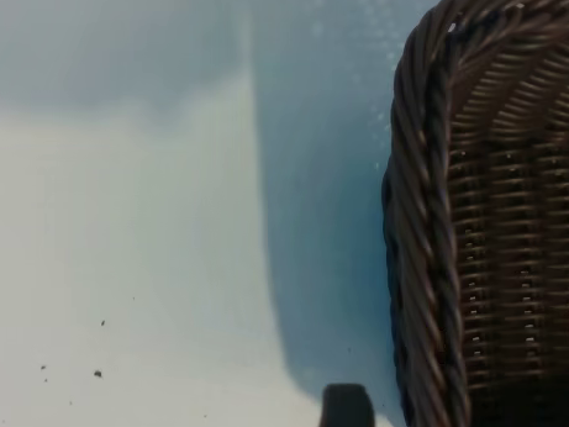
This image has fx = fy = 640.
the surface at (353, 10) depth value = 324 mm
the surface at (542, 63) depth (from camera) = 277 mm
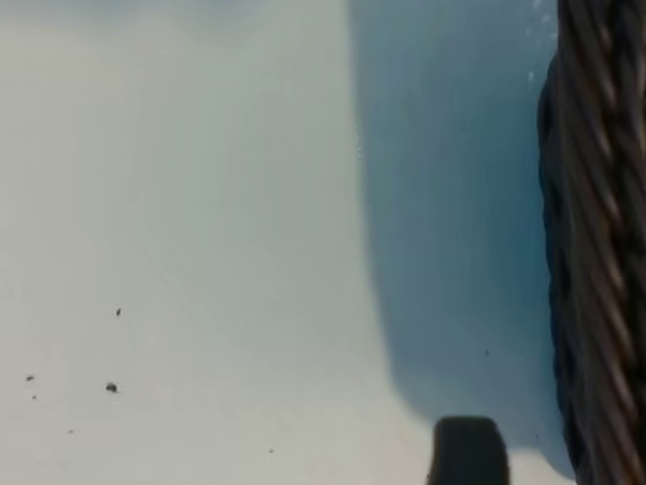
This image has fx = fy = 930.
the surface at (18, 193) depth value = 277 mm
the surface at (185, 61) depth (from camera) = 283 mm
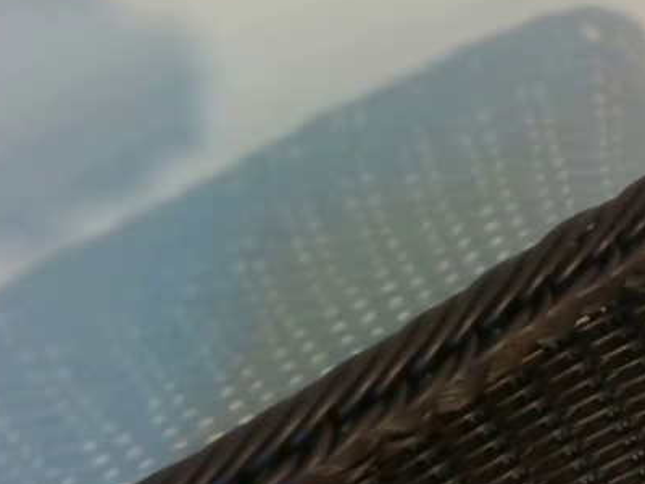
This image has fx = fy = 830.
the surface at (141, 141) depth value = 306 mm
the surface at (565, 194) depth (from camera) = 345 mm
